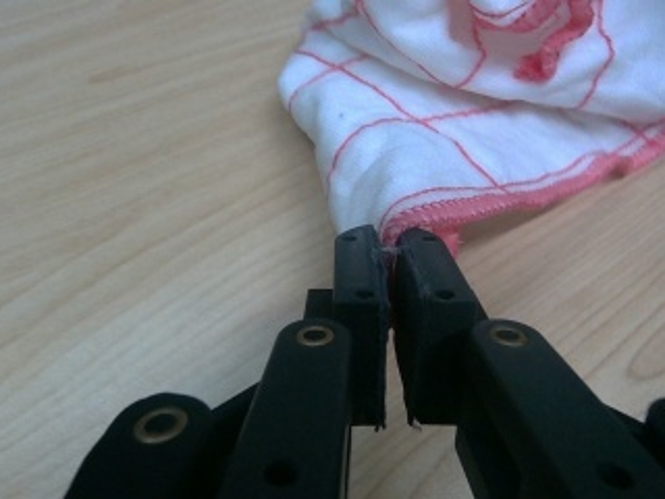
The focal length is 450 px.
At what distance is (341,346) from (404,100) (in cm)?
11.6

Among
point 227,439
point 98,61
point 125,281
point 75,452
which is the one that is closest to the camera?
point 227,439

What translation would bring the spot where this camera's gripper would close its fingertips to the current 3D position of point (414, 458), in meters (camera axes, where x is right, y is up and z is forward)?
(0.010, -0.049, 0.007)

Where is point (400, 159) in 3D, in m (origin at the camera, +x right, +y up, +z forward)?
(0.019, 0.026, 0.127)

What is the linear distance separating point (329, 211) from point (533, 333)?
92 millimetres

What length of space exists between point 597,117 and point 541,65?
36mm

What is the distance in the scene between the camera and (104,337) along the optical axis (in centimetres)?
14.3

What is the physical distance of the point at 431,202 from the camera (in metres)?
0.114

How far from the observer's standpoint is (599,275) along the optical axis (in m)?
0.147

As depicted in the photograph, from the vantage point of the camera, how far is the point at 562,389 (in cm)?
5.9

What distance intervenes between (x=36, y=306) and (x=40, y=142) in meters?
0.081

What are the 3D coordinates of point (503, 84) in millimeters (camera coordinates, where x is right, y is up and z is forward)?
(61, 58, 157)

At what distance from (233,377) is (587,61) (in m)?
0.157

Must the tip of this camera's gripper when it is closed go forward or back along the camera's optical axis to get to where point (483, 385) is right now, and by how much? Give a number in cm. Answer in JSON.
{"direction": "back", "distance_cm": 4.7}

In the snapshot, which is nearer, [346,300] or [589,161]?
[346,300]

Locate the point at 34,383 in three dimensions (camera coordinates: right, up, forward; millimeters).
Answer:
(-89, -40, 136)

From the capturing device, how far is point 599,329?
0.451ft

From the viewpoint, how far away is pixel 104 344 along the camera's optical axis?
142mm

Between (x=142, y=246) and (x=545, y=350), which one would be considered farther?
(x=142, y=246)

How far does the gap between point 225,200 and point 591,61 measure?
139 millimetres

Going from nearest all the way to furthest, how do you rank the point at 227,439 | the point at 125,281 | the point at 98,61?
the point at 227,439 < the point at 125,281 < the point at 98,61

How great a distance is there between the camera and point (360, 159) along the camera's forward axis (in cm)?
13.8

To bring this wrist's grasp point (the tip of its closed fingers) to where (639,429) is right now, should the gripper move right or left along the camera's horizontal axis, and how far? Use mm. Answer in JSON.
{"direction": "right", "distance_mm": 28}

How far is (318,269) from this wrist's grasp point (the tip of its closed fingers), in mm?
43

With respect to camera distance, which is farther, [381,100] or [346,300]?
[381,100]

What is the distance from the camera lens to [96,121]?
7.76 inches

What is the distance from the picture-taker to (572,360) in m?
0.133
